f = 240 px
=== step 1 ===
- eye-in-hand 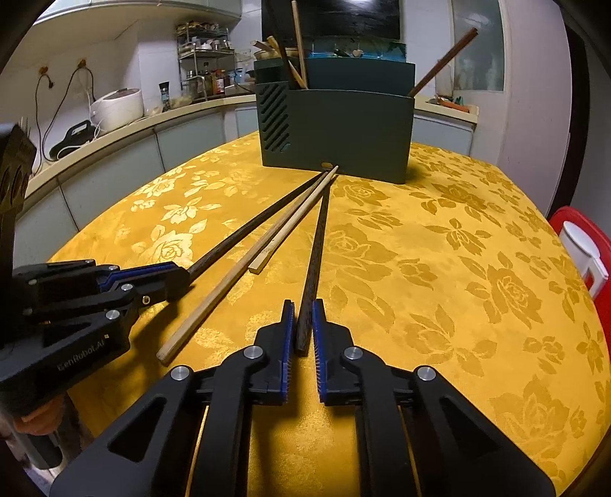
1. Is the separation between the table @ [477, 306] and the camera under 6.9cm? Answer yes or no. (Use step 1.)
no
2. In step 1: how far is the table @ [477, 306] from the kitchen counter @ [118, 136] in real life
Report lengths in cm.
about 93.7cm
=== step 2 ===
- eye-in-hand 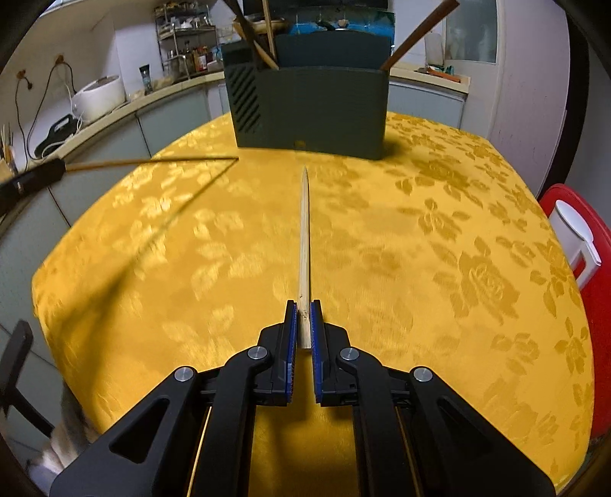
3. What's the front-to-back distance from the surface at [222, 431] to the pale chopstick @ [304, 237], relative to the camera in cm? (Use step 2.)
about 13.7cm
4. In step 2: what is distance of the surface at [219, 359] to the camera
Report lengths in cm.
about 11.6cm
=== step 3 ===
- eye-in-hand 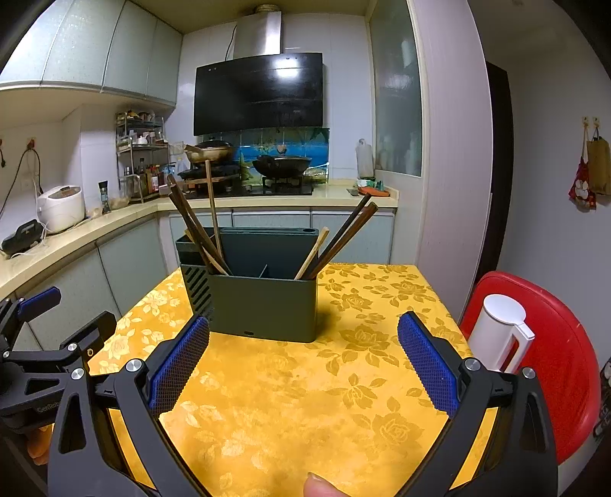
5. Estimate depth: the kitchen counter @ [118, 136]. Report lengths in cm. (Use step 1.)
about 53.0cm
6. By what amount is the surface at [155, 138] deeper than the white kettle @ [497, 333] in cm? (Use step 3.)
about 86.2cm
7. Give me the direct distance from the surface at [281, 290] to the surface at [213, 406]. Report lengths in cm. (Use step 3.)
about 18.3cm
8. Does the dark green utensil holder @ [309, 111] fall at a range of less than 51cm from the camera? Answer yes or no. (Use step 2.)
yes
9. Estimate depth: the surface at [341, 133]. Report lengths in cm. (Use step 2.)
about 25.6cm
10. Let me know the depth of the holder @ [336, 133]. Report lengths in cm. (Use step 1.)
about 26.7cm
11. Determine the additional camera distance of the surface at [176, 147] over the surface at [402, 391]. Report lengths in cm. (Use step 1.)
about 75.1cm
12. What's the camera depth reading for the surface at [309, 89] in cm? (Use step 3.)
about 118.0cm
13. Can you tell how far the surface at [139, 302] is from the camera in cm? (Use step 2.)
about 14.2cm
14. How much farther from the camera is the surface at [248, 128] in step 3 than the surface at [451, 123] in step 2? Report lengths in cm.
55.6cm
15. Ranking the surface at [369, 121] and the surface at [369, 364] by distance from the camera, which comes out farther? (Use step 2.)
the surface at [369, 121]
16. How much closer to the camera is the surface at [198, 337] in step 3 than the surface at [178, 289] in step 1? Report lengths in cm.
4.1cm
